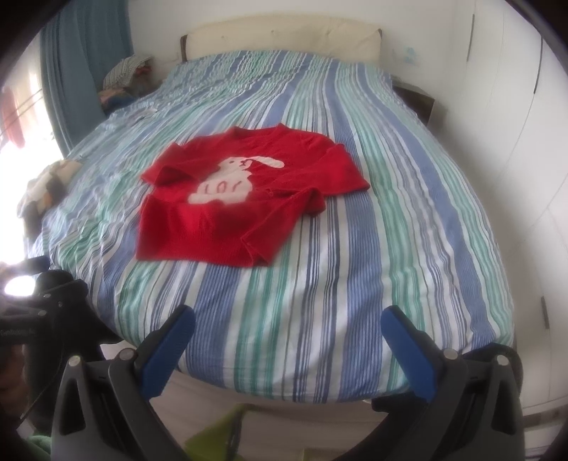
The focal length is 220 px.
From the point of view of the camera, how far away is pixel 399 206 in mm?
368

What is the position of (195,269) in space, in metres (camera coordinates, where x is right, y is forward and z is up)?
(-0.131, 0.293, -0.036)

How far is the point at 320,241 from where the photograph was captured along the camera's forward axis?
0.321 metres

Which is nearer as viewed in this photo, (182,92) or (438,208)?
(438,208)

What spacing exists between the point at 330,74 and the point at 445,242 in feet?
4.295

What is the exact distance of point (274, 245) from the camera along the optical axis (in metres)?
0.303

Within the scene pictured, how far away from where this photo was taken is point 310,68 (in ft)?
3.608

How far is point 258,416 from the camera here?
0.510 m

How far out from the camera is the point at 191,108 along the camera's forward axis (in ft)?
2.429

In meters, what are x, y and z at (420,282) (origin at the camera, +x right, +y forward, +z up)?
(0.199, 0.278, -0.057)

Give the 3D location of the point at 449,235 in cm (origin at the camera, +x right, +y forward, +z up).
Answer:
(30.2, 32.2, 1.5)

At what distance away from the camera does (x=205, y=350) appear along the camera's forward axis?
0.241 m

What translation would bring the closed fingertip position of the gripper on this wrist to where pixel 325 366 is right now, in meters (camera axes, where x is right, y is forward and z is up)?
(0.047, 0.106, -0.113)

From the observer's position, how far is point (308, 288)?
280mm

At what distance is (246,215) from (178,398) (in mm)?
685

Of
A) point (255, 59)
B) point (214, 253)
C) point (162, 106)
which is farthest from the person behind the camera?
point (255, 59)

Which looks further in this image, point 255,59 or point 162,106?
point 255,59

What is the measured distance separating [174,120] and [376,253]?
838 millimetres

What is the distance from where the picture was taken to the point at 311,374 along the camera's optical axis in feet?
0.765

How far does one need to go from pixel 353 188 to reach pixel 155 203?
0.364m

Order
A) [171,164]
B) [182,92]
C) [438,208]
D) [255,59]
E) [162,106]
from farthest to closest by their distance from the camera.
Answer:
[255,59] → [182,92] → [162,106] → [171,164] → [438,208]

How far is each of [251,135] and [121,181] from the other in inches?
14.64

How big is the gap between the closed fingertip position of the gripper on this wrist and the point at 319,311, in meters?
0.154

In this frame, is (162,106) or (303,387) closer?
(303,387)

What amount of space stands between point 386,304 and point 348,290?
0.058 metres

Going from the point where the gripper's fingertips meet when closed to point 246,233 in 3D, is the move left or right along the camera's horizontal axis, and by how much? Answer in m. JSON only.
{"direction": "left", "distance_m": 0.057}

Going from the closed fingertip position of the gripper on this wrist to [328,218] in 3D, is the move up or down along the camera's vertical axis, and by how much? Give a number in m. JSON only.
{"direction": "up", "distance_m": 0.077}
